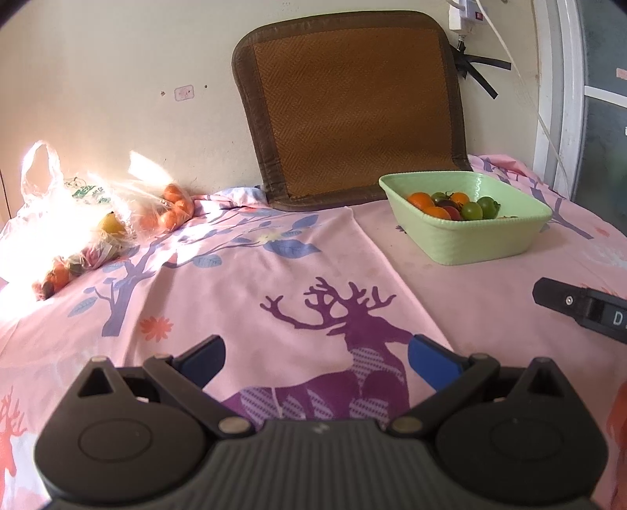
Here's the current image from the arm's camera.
> camera to the woven mat near (x=348, y=110) longer than camera to the pink deer-print cloth near (x=274, y=274)?
yes
> camera to pixel (x=293, y=183) longer than camera to pixel (x=213, y=301)?
yes
> camera to pixel (x=186, y=221) longer than camera to pixel (x=291, y=374)?
yes
